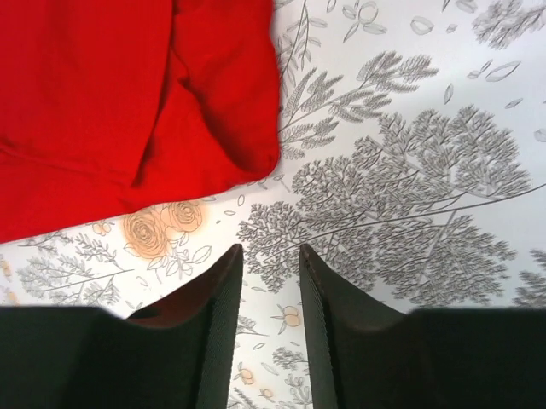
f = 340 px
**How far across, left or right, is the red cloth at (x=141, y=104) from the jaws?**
Left by 7.9 cm

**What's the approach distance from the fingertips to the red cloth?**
About 9.7 cm

